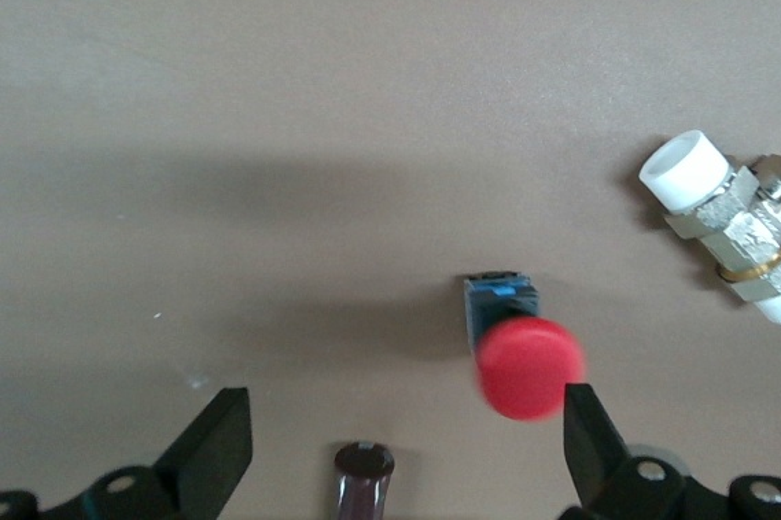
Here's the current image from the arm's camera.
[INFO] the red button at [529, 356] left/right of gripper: right
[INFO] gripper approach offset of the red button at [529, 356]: 3 cm
